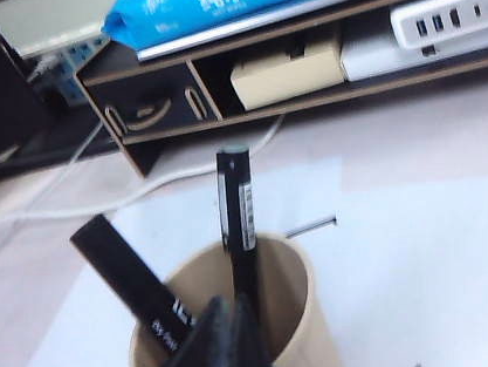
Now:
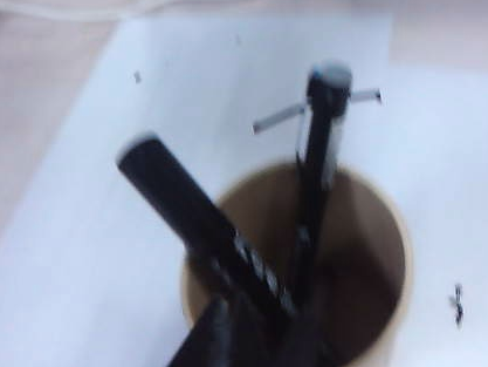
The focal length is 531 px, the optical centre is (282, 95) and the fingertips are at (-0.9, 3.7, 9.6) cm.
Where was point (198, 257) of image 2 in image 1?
[143, 325]
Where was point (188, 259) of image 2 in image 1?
[137, 330]
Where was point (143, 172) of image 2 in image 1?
[92, 244]
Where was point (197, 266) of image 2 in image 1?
[144, 335]
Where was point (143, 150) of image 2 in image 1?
[91, 224]
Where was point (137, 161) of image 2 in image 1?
[87, 235]
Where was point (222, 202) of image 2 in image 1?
[167, 281]
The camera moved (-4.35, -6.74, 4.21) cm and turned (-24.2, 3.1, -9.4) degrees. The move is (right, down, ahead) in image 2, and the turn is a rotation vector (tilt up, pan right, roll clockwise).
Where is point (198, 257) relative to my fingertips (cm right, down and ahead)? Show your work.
In image 1: (143, 325)
Lens distortion: small
Corrected for the turn = (143, 325) rotated by (24.2, -3.1, 9.4) degrees = (107, 64)
Shift in y = 64 − 257 = -193 px
Pixels from centre = 64 − 95 = -31 px
Depth = (focal length × move down − pixels from centre × move ahead) / shift = (531 × (-6.74) − (-31) × 4.21) / (-193) = (-3578.94 − (-130.51)) / (-193) = -3448.43 / (-193) = 17.9 cm
Right of the camera = (x − centre x) × depth / focal length = (198 − 282) × 17.9 / 531 = -2.8 cm
Down from the camera = (y − centre y) × depth / focal length = (257 − 95) × 17.9 / 531 = 5.5 cm
From the fingertips = (right, down, depth) − fingertips = (-2.8, 5.5, 17.9) − (-0.9, 3.7, 9.6) = (-1.9, 1.8, 8.3) cm
Would closing now pinch that exact spot? no
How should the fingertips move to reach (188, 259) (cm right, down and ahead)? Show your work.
In image 1: (137, 330)
Lens distortion: small
Corrected for the turn = (137, 330) rotated by (24.2, -3.1, 9.4) degrees = (101, 68)
Shift in y = 68 − 259 = -191 px
Pixels from centre = 68 − 95 = -27 px
Depth = (focal length × move down − pixels from centre × move ahead) / shift = (531 × (-6.74) − (-27) × 4.21) / (-191) = (-3578.94 − (-113.67)) / (-191) = -3465.27 / (-191) = 18.1 cm
Right of the camera = (x − centre x) × depth / focal length = (188 − 282) × 18.1 / 531 = -3.2 cm
Down from the camera = (y − centre y) × depth / focal length = (259 − 95) × 18.1 / 531 = 5.6 cm
From the fingertips = (right, down, depth) − fingertips = (-3.2, 5.6, 18.1) − (-0.9, 3.7, 9.6) = (-2.3, 1.9, 8.5) cm
Would closing now pinch that exact spot? no
